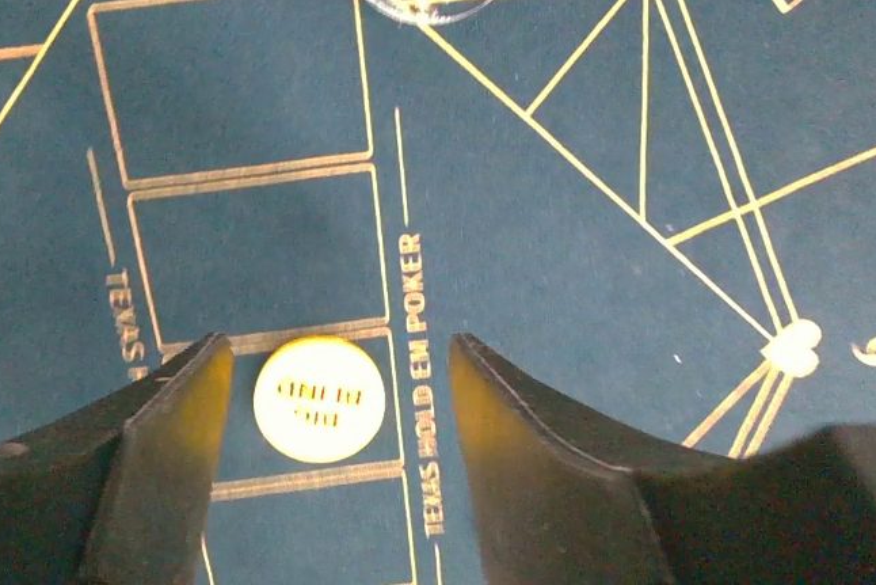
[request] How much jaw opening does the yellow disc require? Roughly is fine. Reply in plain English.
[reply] To grasp the yellow disc, the gripper must open about 2 inches.
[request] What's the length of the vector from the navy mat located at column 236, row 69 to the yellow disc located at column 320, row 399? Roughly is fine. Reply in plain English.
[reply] A string stretched from the navy mat to the yellow disc would measure 5 inches.
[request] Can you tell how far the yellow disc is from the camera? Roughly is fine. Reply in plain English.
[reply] The yellow disc sits 9 inches from the camera.
